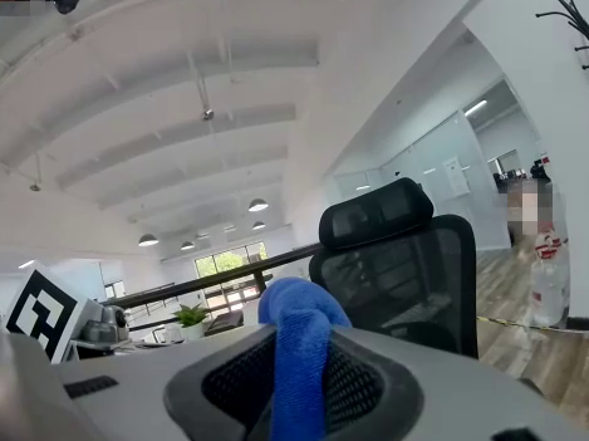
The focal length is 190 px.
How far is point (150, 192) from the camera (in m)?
4.03
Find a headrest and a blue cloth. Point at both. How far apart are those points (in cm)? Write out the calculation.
Headrest: at (398, 207), depth ≈ 52.5 cm
Blue cloth: at (304, 313), depth ≈ 8.9 cm
Difference in the image plane ≈ 31.8 cm
Depth difference = 52.5 − 8.9 = 43.6 cm
Total distance = √(difference in the image plane² + depth difference²) = √(31.8² + 43.6²) = 54.0 cm
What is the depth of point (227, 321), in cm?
81.0
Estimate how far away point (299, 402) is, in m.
0.07
